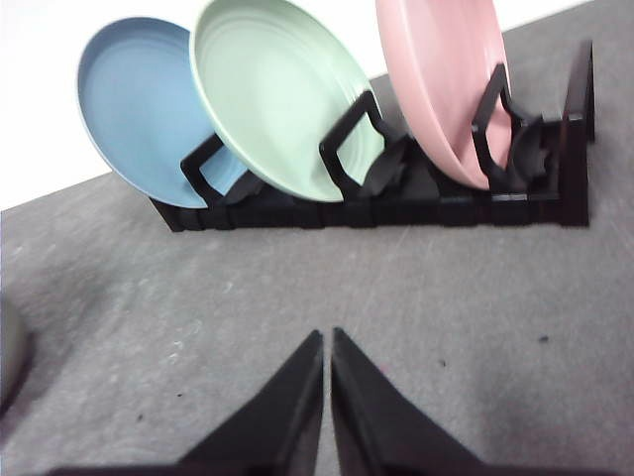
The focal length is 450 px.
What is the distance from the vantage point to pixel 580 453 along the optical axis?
0.618ft

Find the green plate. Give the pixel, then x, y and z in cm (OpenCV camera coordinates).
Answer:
(281, 94), at (-4.0, -12.8, 40.5)

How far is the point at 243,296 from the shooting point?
36.0cm

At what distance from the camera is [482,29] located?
0.381 m

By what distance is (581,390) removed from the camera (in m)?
0.209

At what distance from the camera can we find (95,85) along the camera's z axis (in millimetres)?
414

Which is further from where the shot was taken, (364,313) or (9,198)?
(9,198)

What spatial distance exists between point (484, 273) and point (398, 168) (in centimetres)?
15.6

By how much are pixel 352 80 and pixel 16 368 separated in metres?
0.383

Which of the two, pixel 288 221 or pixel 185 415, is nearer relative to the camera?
pixel 185 415

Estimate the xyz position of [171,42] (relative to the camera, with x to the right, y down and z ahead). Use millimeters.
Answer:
(-166, -210, 486)

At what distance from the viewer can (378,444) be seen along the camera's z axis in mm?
71

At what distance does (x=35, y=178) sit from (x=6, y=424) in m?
0.608

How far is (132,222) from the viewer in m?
0.570

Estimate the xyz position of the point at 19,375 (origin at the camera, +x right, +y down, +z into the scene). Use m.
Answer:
(-0.261, 0.118, 0.381)

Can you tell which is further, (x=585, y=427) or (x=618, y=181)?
(x=618, y=181)

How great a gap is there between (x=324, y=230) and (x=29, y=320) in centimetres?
31.7

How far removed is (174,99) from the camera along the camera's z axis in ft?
1.596
